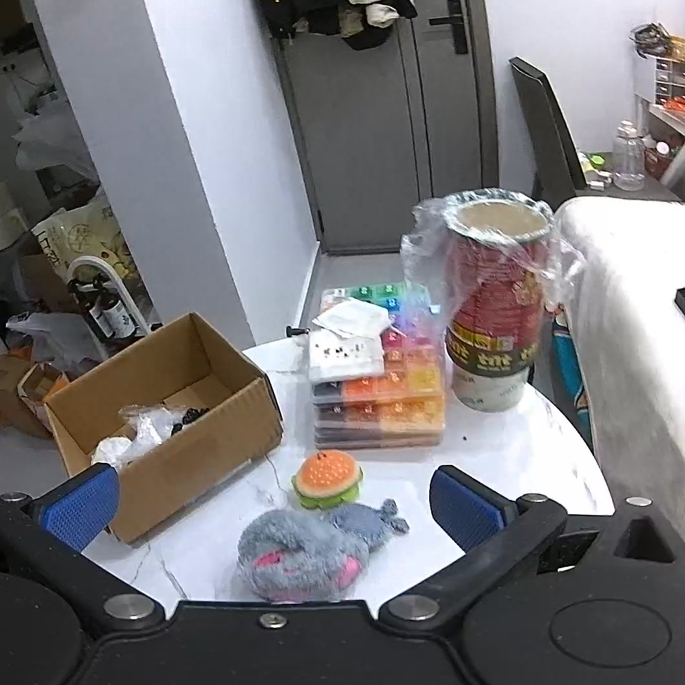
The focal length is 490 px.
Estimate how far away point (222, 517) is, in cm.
44.6
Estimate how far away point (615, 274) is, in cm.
91.2
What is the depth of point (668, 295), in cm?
81.5
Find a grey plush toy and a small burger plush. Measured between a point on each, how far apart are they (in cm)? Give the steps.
Grey plush toy: at (293, 556), depth ≈ 34.0 cm
Small burger plush: at (329, 477), depth ≈ 41.7 cm
Difference in the image plane ≈ 5.5 cm
Depth difference = 41.7 - 34.0 = 7.7 cm
Straight-line distance = √(difference in the image plane² + depth difference²) = √(5.5² + 7.7²) = 9.5 cm
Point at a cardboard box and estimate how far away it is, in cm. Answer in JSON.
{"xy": [4, 374], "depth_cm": 149.6}
